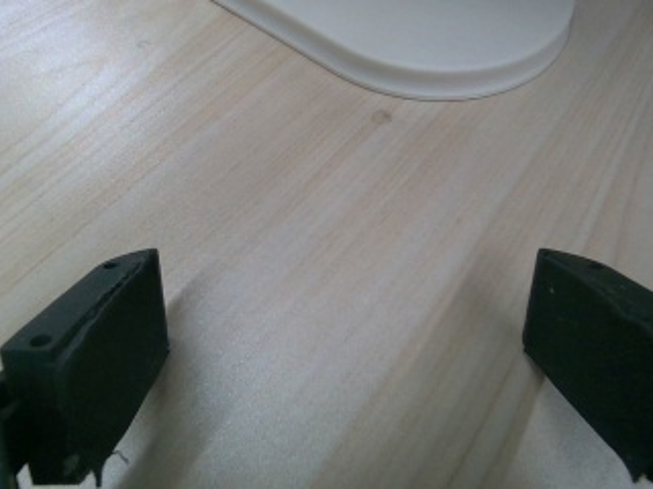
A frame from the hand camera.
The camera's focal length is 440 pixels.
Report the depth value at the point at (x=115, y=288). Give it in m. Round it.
0.07
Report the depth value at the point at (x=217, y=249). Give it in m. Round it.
0.13
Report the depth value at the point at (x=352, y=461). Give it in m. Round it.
0.10
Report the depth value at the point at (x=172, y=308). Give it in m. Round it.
0.12
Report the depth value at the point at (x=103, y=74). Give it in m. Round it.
0.16
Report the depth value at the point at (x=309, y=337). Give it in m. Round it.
0.11
